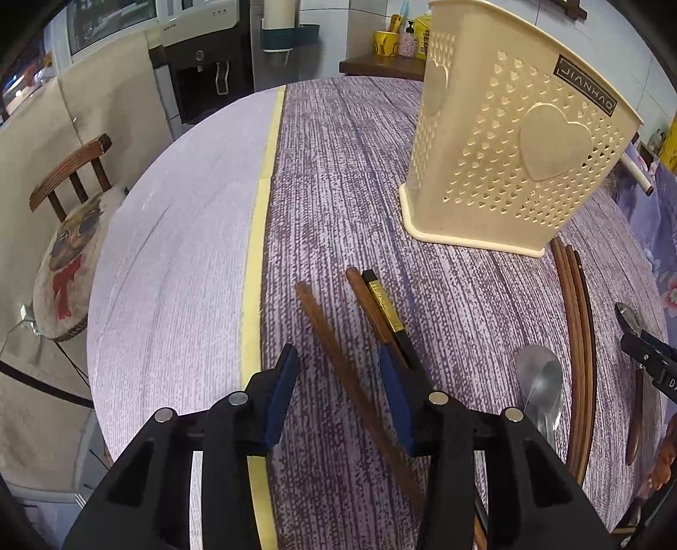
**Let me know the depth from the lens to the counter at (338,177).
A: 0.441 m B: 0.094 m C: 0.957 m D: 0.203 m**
D

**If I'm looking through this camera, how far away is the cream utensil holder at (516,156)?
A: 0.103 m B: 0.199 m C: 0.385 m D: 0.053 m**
A

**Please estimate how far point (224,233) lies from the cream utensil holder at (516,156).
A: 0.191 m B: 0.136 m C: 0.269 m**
A

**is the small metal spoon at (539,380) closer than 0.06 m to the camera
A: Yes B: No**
B

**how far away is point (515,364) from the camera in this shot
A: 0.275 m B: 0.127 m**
B

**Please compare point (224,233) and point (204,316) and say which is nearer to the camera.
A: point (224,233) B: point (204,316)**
B

